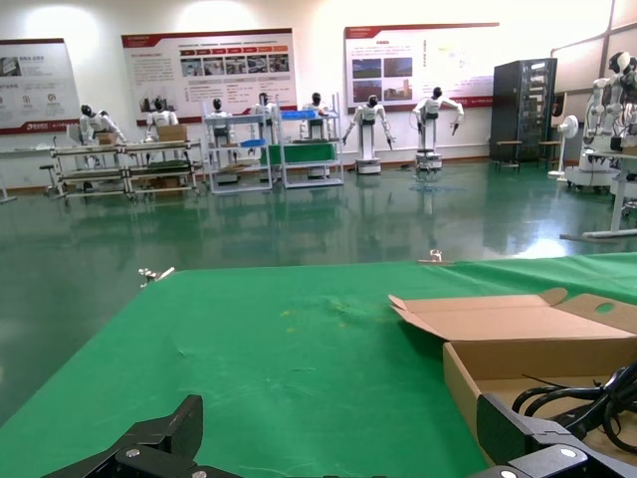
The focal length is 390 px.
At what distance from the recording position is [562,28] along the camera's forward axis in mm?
5609

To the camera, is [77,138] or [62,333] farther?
[77,138]

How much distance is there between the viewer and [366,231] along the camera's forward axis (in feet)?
11.168

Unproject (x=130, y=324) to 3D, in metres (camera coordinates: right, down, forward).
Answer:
(-0.302, 0.142, 0.634)

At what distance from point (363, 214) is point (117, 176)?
3.548 meters

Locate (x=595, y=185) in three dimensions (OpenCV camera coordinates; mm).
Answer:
(3186, -584, 4397)

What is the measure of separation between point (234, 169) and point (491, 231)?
11.103 feet

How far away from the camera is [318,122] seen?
5.383 m

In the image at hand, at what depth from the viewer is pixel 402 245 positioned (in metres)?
3.059

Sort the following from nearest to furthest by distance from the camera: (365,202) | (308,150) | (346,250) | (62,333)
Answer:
(62,333)
(346,250)
(365,202)
(308,150)

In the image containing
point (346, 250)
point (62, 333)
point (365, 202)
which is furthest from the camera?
point (365, 202)

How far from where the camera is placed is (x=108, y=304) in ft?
7.979

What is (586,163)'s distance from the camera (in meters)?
4.386

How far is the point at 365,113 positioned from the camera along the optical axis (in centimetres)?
553.4

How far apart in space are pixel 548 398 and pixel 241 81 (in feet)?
20.153

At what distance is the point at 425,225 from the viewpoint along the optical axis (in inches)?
137.11

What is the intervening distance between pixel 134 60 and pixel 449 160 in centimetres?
503.3

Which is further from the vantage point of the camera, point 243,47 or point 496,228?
point 243,47

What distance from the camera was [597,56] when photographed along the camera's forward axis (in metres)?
5.150

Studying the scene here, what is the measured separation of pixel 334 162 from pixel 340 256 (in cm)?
270.8

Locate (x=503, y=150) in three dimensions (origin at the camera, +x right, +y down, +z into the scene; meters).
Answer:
(2.948, -1.356, 6.111)

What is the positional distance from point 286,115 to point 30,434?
16.607ft
